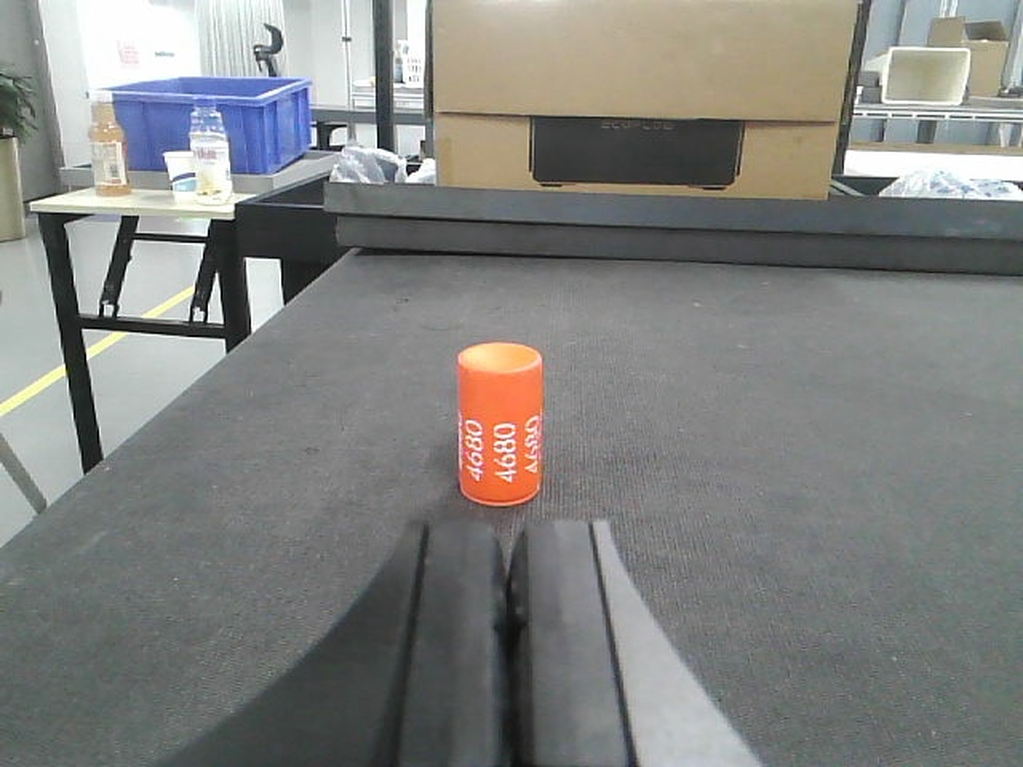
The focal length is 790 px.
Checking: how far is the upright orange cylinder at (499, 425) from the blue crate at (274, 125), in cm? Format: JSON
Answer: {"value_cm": 137.1}
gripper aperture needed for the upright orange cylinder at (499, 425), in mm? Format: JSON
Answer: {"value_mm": 45}
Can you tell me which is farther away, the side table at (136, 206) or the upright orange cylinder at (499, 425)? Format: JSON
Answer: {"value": "side table"}
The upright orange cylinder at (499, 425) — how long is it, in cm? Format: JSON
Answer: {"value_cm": 8.8}
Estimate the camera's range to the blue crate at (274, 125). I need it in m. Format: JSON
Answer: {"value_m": 1.605}
